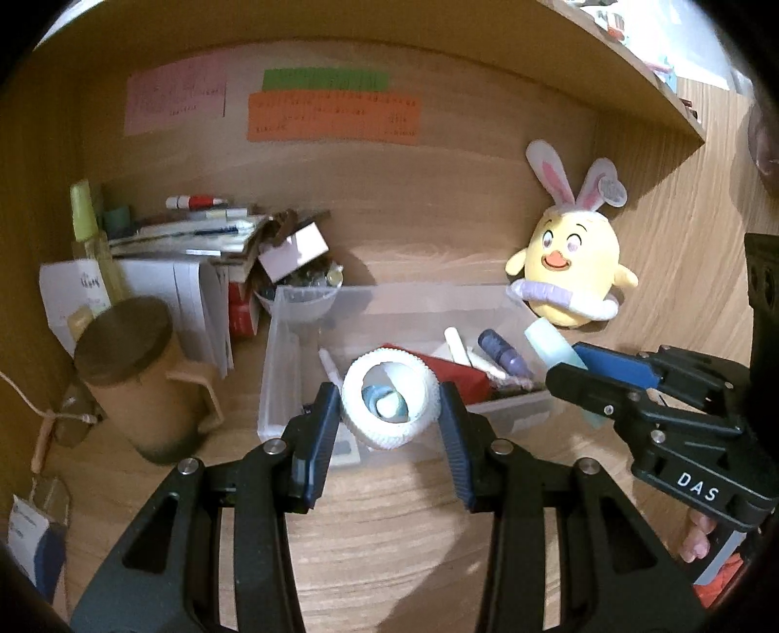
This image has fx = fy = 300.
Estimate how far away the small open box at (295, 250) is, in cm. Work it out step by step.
Real span ~ 7.2 cm
Edges: (264, 270), (322, 235)
Span in pixels = sqrt((322 - 264)**2 + (270 - 235)**2) = 68 px
Distance = focal length * real span / span in pixels = 300 * 7.2 / 68 = 31.8 cm
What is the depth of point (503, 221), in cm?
42.8
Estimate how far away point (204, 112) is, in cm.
23.9
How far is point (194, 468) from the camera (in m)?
0.062
